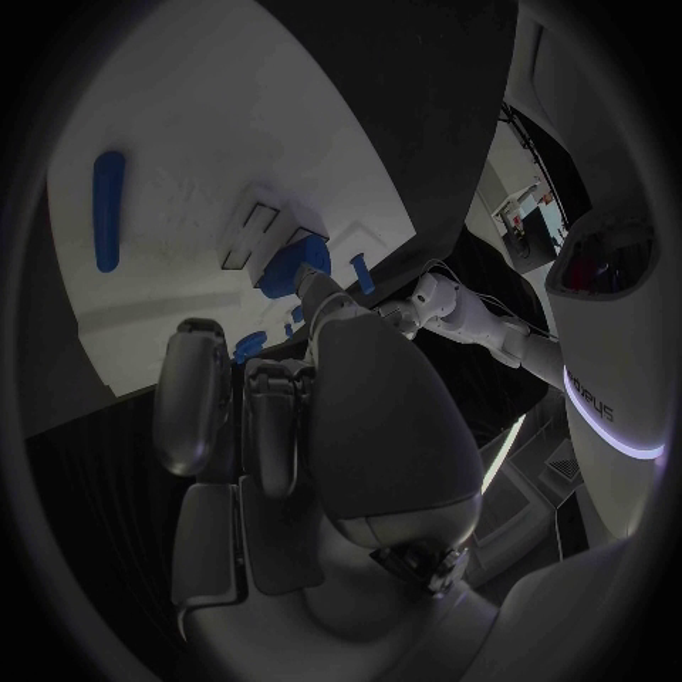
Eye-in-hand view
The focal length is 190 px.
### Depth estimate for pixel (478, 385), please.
Around 1090 millimetres

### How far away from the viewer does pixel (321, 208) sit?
Around 140 millimetres

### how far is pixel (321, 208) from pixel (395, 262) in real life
Around 273 millimetres

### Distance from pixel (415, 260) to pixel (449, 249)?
Around 174 millimetres

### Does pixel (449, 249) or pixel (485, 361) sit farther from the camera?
Pixel (485, 361)

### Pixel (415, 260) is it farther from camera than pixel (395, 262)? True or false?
True

